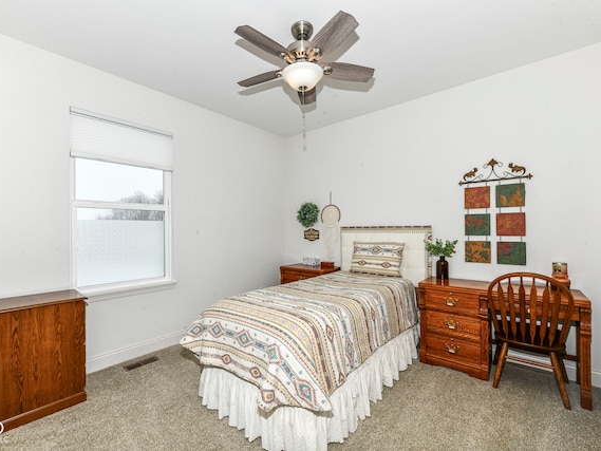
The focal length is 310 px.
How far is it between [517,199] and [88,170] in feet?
13.3

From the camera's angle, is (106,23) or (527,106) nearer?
(106,23)

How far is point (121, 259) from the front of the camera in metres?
3.11

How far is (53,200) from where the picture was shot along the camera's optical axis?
260 cm

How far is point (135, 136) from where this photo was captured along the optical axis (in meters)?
3.15

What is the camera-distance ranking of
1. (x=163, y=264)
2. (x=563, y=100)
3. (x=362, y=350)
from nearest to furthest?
1. (x=362, y=350)
2. (x=563, y=100)
3. (x=163, y=264)

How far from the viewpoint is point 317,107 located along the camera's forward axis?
12.3ft

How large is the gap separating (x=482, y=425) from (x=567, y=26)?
2911mm

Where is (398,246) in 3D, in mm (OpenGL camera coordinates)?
(1112, -240, -3487)

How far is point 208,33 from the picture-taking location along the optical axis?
2.34 meters

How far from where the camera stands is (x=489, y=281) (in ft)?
9.97

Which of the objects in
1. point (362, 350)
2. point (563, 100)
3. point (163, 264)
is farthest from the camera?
point (163, 264)

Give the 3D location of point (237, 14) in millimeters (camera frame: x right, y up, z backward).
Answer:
(-444, 1472, -2131)

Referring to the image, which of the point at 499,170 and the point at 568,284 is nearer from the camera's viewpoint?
the point at 568,284

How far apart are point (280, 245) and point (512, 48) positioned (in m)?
3.55

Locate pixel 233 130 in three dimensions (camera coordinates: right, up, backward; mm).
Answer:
(-903, 1283, -4128)

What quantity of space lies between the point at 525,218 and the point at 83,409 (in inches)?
157

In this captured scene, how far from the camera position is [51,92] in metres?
2.59

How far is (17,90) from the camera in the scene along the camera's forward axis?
2.42 m

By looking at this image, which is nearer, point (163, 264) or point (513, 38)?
point (513, 38)

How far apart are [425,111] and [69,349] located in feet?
13.2

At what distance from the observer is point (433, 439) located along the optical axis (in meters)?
1.88

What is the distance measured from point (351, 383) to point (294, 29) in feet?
8.06
